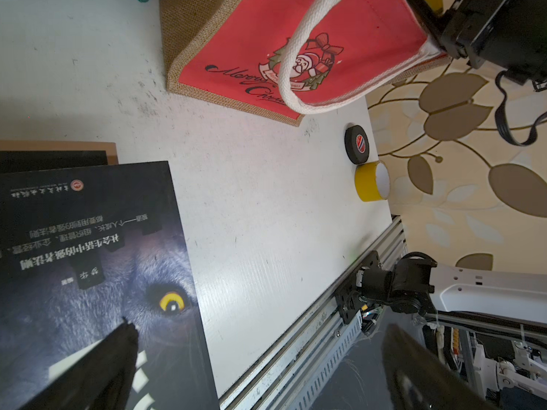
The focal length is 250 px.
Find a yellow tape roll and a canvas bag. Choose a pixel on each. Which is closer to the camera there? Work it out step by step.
Yellow tape roll: pixel (372, 183), depth ≈ 56.4 cm
Canvas bag: pixel (232, 22), depth ≈ 22.2 cm
Comparison: 22.2 < 56.4
Closer to the camera: canvas bag
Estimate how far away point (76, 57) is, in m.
0.25
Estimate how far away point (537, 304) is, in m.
0.33
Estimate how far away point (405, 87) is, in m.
0.67
